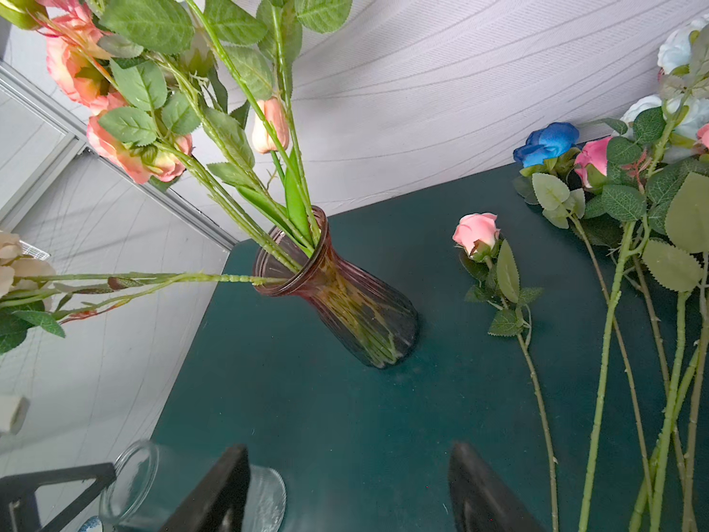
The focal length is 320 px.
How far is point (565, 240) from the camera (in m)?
0.382
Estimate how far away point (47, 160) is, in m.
0.622
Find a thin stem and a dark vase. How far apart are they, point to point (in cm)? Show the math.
Thin stem: pixel (683, 295), depth ~ 28.3 cm
Dark vase: pixel (365, 311), depth ~ 37.1 cm
Gap across the image ~ 27.5 cm
Depth gap = 37.1 - 28.3 = 8.8 cm
Total distance = sqrt(gap across the image**2 + depth gap**2) = sqrt(27.5**2 + 8.8**2) = 28.9 cm
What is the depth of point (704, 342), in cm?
25.7
